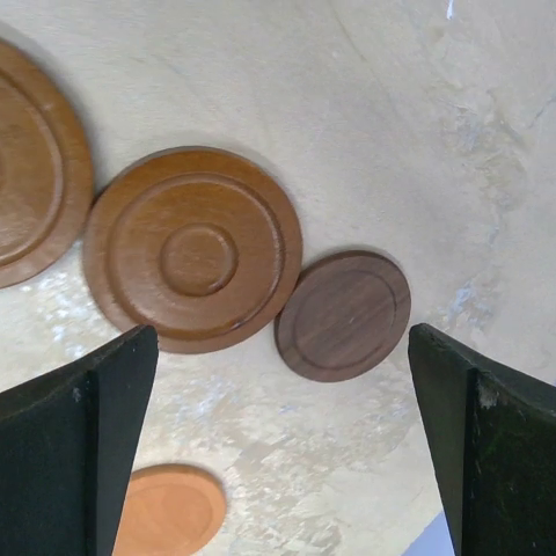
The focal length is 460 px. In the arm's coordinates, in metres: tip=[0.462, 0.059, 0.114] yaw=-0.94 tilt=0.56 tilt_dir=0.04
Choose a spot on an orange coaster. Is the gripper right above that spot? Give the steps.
Orange coaster: pixel (174, 514)
Where the gripper would land: (222, 240)
Error right in the picture ~ -0.046 m
Error up in the picture ~ -0.190 m
Picture right, in the arm's axes = (cos(yaw), sin(yaw)) = (cos(-0.94), sin(-0.94)) = (0.590, -0.808)
Picture up, in the arm's axes = (-sin(yaw), cos(yaw)) = (0.808, 0.590)
Move = error right * picture right + error up * picture up = -0.046 * (0.590, -0.808) + (-0.190) * (0.808, 0.590) = (-0.181, -0.075) m
Target = tip + move = (0.462, 0.059) + (-0.181, -0.075) = (0.281, -0.016) m
Distance to move = sqrt((-0.181)**2 + (-0.075)**2) = 0.196 m
Lined up (within 0.02 m)? 0.196 >= 0.02, so no
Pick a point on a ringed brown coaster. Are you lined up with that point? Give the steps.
Ringed brown coaster: pixel (191, 254)
Where the gripper would land: (222, 240)
Error right in the picture ~ -0.016 m
Error up in the picture ~ -0.005 m
Picture right, in the arm's axes = (cos(yaw), sin(yaw)) = (cos(-0.94), sin(-0.94)) = (0.590, -0.808)
Picture up, in the arm's axes = (-sin(yaw), cos(yaw)) = (0.808, 0.590)
Move = error right * picture right + error up * picture up = -0.016 * (0.590, -0.808) + (-0.005) * (0.808, 0.590) = (-0.013, 0.010) m
Target = tip + move = (0.462, 0.059) + (-0.013, 0.010) = (0.449, 0.069) m
Distance to move = sqrt((-0.013)**2 + 0.010**2) = 0.016 m
Lined up (within 0.02 m)? 0.016 < 0.02, so yes
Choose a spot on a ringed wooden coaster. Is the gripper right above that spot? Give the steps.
Ringed wooden coaster: pixel (1, 168)
Where the gripper would land: (222, 240)
Error right in the picture ~ -0.091 m
Error up in the picture ~ 0.043 m
Picture right, in the arm's axes = (cos(yaw), sin(yaw)) = (cos(-0.94), sin(-0.94)) = (0.590, -0.808)
Picture up, in the arm's axes = (-sin(yaw), cos(yaw)) = (0.808, 0.590)
Move = error right * picture right + error up * picture up = -0.091 * (0.590, -0.808) + 0.043 * (0.808, 0.590) = (-0.019, 0.099) m
Target = tip + move = (0.462, 0.059) + (-0.019, 0.099) = (0.443, 0.158) m
Distance to move = sqrt((-0.019)**2 + 0.099**2) = 0.101 m
Lined up (within 0.02 m)? 0.101 >= 0.02, so no
